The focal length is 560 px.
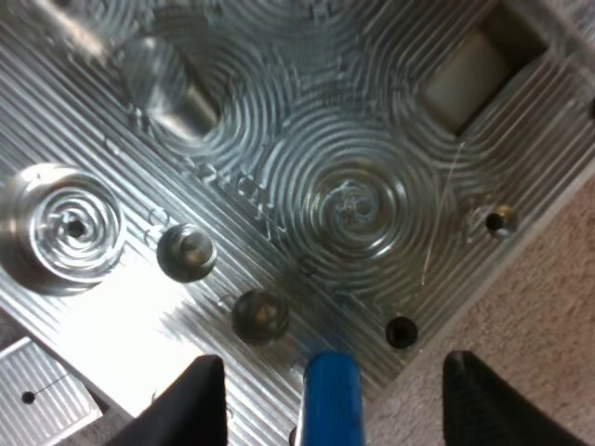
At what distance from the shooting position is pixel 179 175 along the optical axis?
17.5 cm

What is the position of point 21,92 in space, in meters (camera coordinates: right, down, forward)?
(-0.085, -0.042, 0.171)

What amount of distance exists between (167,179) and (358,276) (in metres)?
0.067

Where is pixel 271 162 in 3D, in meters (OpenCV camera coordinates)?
(-0.010, -0.022, 0.176)

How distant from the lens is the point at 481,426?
8.7 cm

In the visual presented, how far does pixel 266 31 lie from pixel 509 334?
161 mm

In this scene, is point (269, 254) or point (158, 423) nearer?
point (158, 423)

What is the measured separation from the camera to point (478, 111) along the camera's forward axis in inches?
7.14

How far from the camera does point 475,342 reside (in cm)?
24.3

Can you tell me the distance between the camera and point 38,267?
178mm

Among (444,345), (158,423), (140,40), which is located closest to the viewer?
(158,423)

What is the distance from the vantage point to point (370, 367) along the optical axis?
18.3 cm

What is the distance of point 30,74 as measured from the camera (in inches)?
6.73

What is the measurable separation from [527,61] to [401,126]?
0.152ft

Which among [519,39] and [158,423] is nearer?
[158,423]

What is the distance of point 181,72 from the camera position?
0.433 ft

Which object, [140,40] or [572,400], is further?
[572,400]

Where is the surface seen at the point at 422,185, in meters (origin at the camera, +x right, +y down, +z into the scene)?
(0.037, -0.015, 0.180)

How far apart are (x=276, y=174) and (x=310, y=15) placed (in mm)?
49

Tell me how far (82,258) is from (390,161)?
0.102 m

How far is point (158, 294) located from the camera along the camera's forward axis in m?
0.178

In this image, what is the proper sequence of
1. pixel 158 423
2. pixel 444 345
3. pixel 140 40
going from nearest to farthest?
pixel 158 423, pixel 140 40, pixel 444 345

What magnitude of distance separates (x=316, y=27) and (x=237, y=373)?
0.111 m
